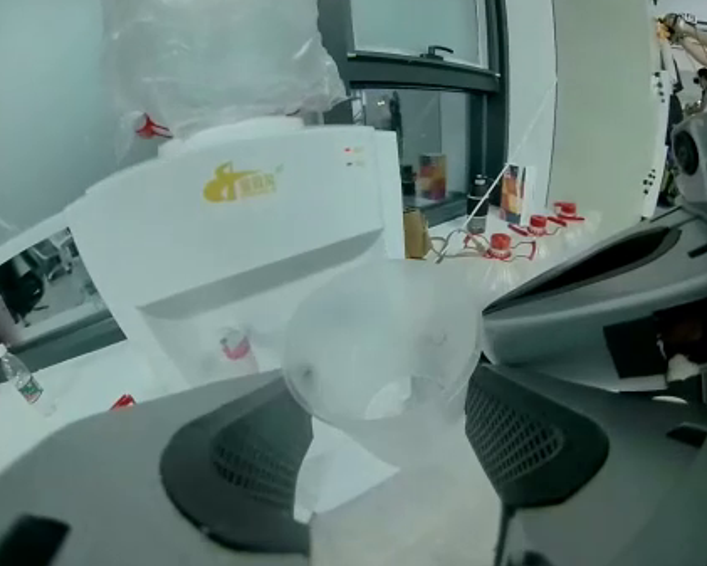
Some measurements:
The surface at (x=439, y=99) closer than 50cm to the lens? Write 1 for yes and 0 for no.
0

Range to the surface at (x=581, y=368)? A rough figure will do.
Its depth is about 7cm.

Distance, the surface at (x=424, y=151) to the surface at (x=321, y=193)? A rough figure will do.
141cm or so.

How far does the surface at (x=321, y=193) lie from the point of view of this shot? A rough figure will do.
Its depth is about 21cm.

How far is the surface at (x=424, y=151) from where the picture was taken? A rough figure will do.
Depth: 135cm.

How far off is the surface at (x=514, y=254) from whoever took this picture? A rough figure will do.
Roughly 67cm.

